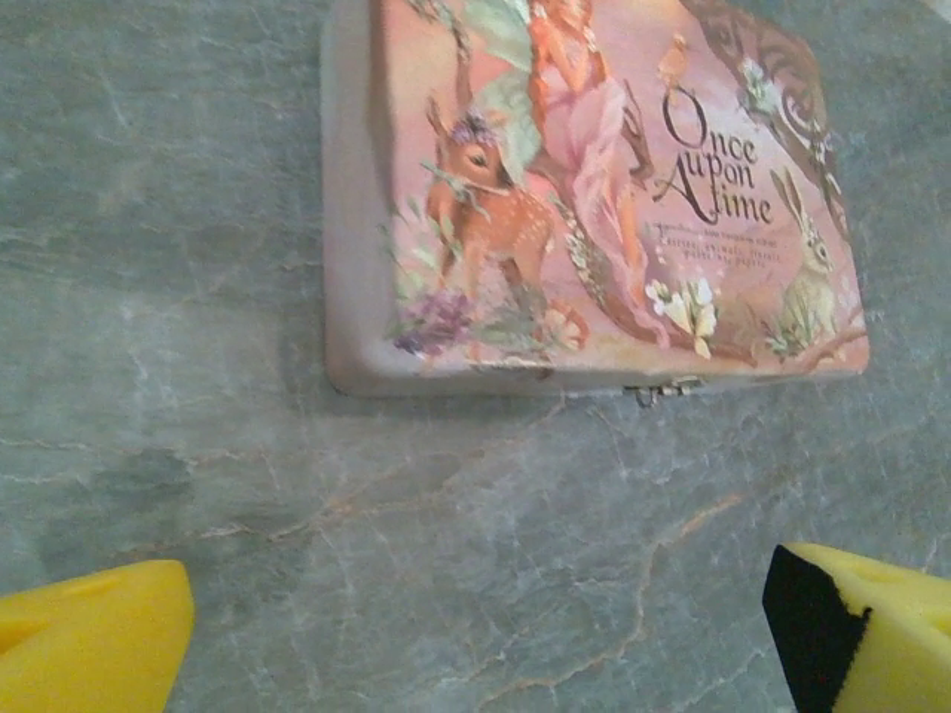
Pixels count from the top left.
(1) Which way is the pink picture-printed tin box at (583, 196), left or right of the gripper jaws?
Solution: Right.
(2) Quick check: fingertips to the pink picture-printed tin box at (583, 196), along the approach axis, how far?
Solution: 143 millimetres.
